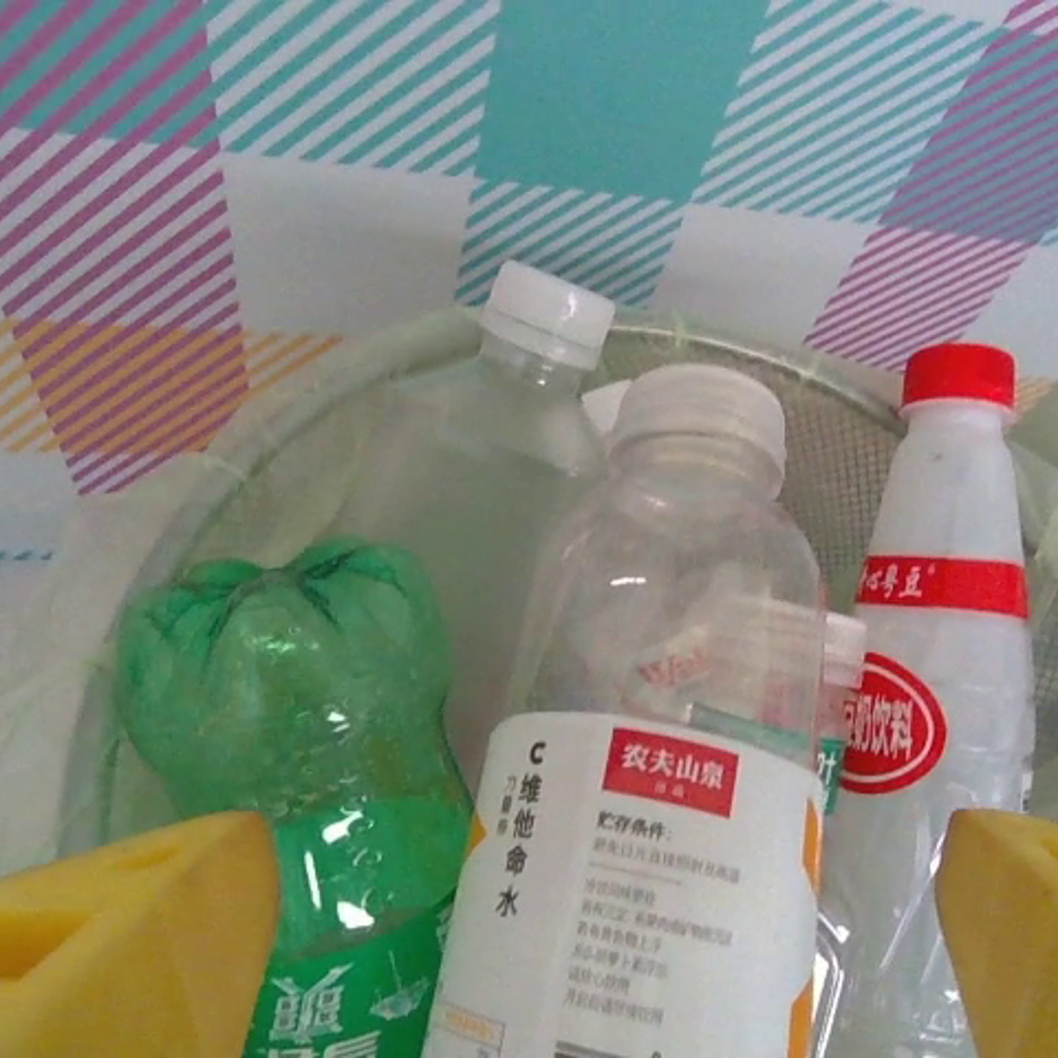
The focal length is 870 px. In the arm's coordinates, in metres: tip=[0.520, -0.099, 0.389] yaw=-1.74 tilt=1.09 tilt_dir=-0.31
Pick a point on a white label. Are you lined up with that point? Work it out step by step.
White label: at (657, 752)
Where the gripper would land if lowered straight down: (515, 949)
Error right in the picture ≈ 0.019 m
Error up in the picture ≈ 0.029 m
Picture right, in the arm's axes = (cos(yaw), sin(yaw)) = (cos(-1.74), sin(-1.74)) = (-0.168, -0.986)
Picture up, in the arm's axes = (-sin(yaw), cos(yaw)) = (0.986, -0.168)
Move = error right × picture right + error up × picture up = 0.019 × (-0.168, -0.986) + 0.029 × (0.986, -0.168) = (0.025, -0.024) m
New position = tip + move = (0.520, -0.099) + (0.025, -0.024) = (0.545, -0.123) m
Length of the move = √(0.025² + (-0.024)²) = 0.035 m
Lined up (within 0.02 m)? 0.035 ≥ 0.02, so no
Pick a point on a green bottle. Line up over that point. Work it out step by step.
Green bottle: at (285, 730)
Where the gripper would land if lowered straight down: (515, 949)
Error right in the picture ≈ -0.043 m
Error up in the picture ≈ 0.036 m
Picture right, in the arm's axes = (cos(yaw), sin(yaw)) = (cos(-1.74), sin(-1.74)) = (-0.168, -0.986)
Picture up, in the arm's axes = (-sin(yaw), cos(yaw)) = (0.986, -0.168)
Move = error right × picture right + error up × picture up = -0.043 × (-0.168, -0.986) + 0.036 × (0.986, -0.168) = (0.043, 0.036) m
New position = tip + move = (0.520, -0.099) + (0.043, 0.036) = (0.563, -0.063) m
Length of the move = √(0.043² + 0.036²) = 0.056 m
Lined up already (within 0.02 m)? 0.056 ≥ 0.02, so no
